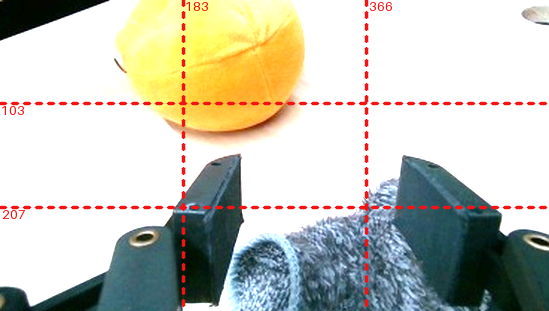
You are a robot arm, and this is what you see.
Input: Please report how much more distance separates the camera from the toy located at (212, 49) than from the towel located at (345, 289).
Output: about 55 millimeters
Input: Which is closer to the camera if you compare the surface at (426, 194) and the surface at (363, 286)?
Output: the surface at (426, 194)
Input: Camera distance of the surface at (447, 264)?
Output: about 75 millimeters
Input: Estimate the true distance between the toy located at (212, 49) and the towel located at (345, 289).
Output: about 143 millimeters
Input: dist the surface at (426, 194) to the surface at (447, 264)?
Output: about 18 millimeters
